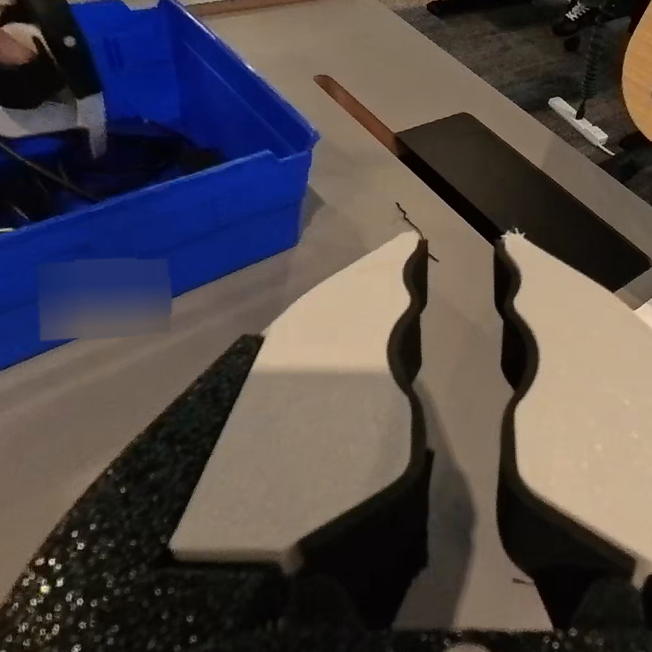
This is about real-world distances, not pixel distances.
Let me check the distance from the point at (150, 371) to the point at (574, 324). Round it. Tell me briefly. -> It comes to 32 cm.
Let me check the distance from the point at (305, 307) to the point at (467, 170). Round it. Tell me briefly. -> It comes to 45 cm.
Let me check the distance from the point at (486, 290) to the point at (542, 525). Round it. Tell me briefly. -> It comes to 37 cm.
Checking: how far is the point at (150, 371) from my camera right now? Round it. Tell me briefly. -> Roughly 38 cm.
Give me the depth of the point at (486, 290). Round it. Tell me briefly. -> I'd estimate 42 cm.
